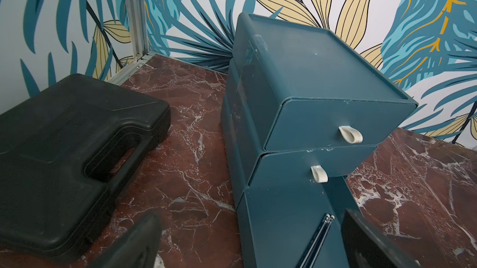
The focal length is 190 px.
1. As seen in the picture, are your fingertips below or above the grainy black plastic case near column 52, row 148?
below
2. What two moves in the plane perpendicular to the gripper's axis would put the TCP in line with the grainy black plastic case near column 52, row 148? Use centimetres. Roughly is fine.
26 centimetres left, then 6 centimetres down
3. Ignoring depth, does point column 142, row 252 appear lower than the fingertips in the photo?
yes
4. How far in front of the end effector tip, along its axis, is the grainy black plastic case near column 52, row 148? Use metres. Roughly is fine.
0.14 metres
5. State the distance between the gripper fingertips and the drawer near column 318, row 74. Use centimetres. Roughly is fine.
17 centimetres
